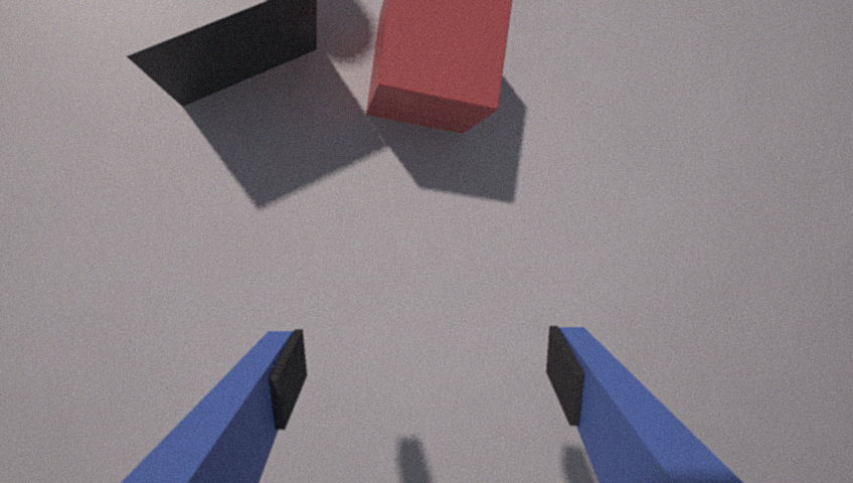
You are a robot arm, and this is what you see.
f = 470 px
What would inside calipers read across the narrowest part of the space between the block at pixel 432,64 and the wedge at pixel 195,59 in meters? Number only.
0.024
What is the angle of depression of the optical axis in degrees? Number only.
77
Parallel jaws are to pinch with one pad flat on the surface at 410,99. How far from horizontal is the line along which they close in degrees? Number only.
0
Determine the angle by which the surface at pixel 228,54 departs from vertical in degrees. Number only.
0
